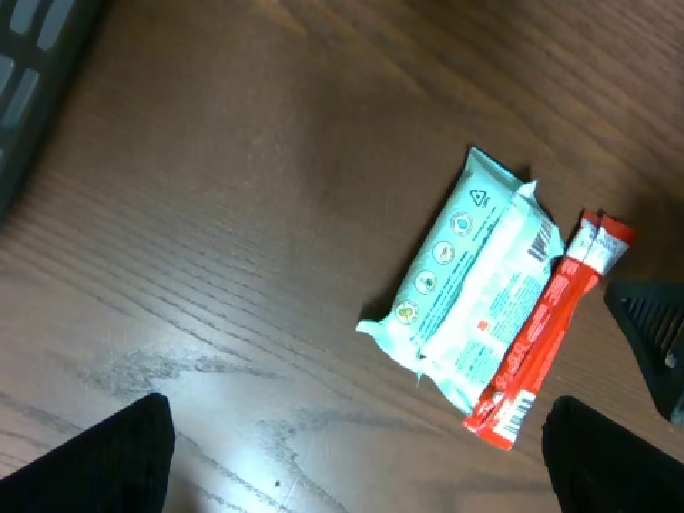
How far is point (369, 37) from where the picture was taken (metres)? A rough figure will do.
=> 0.26 metres
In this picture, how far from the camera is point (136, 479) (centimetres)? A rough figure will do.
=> 8 centimetres
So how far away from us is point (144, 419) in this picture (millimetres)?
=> 87 millimetres
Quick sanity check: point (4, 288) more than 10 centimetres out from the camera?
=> yep
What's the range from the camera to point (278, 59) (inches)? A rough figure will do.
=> 10 inches
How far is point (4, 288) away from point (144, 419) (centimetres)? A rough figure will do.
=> 22 centimetres
